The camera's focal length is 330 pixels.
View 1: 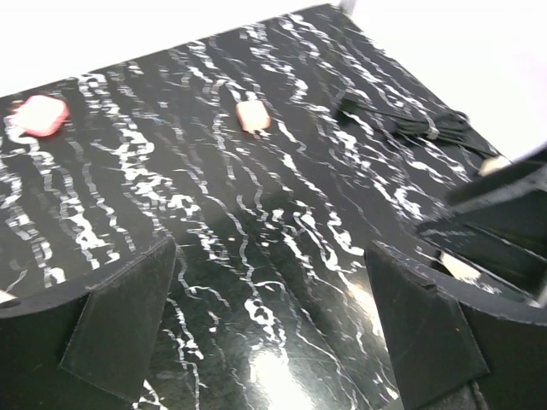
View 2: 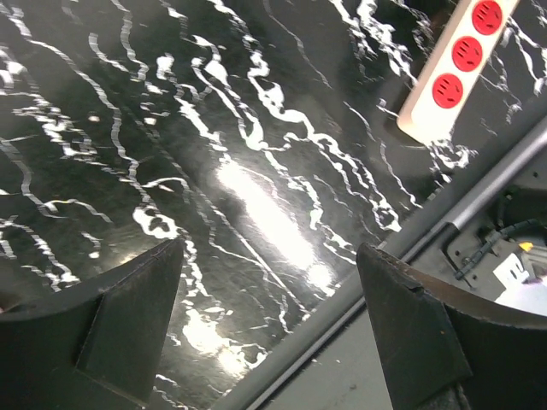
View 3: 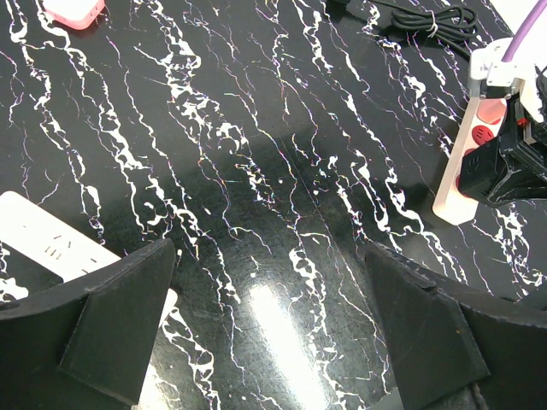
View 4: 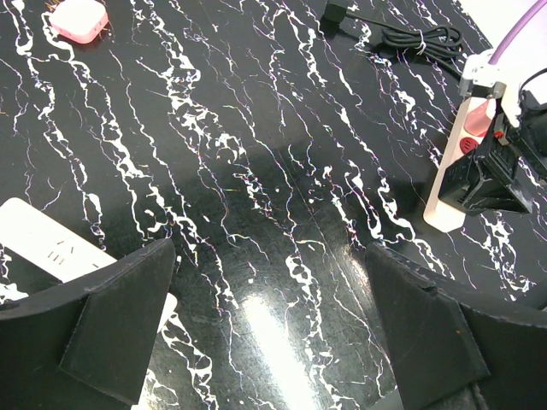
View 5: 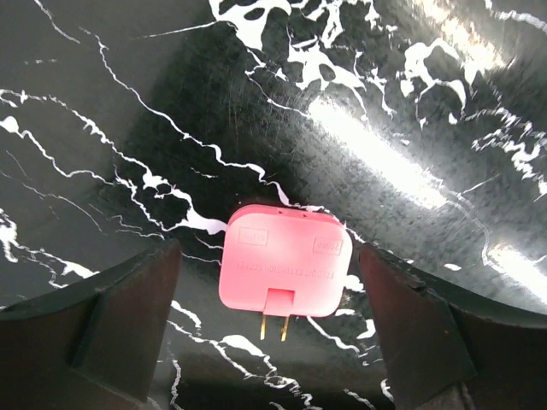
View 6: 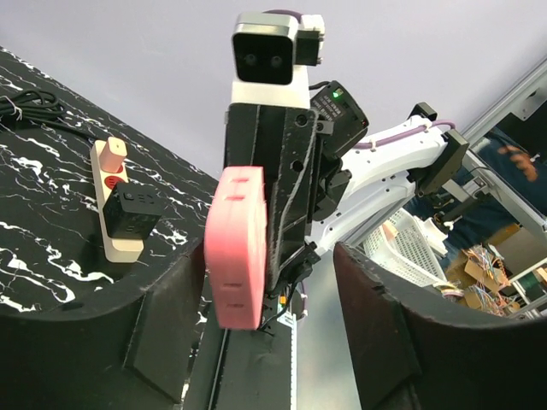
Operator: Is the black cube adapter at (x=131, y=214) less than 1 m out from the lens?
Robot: Yes.
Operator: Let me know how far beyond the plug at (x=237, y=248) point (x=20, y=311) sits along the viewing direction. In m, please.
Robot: 0.250
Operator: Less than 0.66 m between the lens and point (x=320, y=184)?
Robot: Yes.
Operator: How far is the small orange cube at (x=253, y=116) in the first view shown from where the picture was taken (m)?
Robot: 0.576
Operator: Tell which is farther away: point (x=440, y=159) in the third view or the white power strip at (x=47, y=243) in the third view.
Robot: point (x=440, y=159) in the third view
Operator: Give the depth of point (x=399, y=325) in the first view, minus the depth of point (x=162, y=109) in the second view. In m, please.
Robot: -0.200
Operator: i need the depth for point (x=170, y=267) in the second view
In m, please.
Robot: 0.131
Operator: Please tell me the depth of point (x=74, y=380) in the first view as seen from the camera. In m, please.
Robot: 0.076
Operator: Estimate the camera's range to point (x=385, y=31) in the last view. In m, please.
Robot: 0.677
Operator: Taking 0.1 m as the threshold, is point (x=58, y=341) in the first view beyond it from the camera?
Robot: No.
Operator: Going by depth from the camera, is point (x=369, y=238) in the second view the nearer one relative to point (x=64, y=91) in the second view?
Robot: No.
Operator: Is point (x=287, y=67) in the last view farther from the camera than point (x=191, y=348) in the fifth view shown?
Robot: Yes.
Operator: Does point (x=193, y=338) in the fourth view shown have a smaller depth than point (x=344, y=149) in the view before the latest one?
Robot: No.
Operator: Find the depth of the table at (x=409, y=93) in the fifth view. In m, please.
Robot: 0.167
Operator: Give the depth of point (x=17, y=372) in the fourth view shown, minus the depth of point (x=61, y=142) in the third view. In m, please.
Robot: -0.337
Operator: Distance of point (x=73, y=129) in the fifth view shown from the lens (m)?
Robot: 0.159
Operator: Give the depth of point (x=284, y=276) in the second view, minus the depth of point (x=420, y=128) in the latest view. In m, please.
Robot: -0.094
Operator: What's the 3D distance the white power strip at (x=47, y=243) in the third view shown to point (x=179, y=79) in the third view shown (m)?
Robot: 0.263
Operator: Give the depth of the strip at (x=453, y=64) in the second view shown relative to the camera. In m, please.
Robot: 0.334
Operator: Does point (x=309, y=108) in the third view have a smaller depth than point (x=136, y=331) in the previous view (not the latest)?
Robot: No.
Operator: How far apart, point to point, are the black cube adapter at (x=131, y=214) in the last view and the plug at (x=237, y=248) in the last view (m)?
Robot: 0.376
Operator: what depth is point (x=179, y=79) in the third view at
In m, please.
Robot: 0.451
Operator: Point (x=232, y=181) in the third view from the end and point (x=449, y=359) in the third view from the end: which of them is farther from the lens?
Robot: point (x=232, y=181) in the third view from the end
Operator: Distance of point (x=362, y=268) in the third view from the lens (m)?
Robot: 0.426
